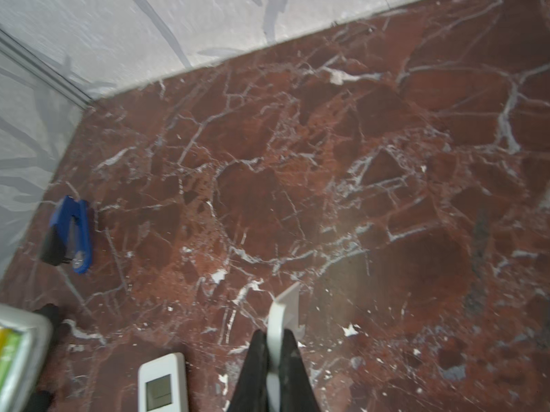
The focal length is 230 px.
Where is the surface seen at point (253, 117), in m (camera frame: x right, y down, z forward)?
(-0.034, -0.128, 0.359)

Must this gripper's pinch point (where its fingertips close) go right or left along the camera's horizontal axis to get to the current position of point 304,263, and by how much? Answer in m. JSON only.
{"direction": "right", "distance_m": 0.035}

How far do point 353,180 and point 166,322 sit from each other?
0.277 metres

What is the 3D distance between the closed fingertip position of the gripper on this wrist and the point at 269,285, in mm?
165

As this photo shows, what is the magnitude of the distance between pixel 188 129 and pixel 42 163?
1.630 ft

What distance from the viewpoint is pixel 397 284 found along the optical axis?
212 millimetres

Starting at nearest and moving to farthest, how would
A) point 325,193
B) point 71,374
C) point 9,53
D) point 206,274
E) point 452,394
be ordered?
point 452,394, point 325,193, point 206,274, point 71,374, point 9,53

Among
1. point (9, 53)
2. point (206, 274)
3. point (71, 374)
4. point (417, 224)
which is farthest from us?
point (9, 53)

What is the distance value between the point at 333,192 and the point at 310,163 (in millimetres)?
48

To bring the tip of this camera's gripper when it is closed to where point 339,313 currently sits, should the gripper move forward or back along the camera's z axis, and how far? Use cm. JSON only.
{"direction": "forward", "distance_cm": 12.7}

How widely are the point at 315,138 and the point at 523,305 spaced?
0.237 m

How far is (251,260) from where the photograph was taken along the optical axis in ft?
0.900

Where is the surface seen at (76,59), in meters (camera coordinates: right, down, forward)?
(-0.480, -0.332, 0.554)

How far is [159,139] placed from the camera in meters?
0.436

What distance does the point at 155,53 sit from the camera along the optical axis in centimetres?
50.4

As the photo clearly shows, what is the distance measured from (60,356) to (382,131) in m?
0.533

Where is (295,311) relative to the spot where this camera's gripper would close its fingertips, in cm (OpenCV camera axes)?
(1.2, -0.8, 0.8)

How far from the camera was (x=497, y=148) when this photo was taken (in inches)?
8.72

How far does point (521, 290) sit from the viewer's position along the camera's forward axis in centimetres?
18.1

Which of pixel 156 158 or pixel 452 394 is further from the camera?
pixel 156 158

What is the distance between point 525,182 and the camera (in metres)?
0.204

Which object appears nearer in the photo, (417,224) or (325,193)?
(417,224)

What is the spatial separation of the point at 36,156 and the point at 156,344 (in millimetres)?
628

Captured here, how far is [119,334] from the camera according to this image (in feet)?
1.017

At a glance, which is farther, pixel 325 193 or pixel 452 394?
pixel 325 193

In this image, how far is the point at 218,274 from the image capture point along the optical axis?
0.936ft

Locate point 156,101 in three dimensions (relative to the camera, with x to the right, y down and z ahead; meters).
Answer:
(-0.251, -0.208, 0.489)
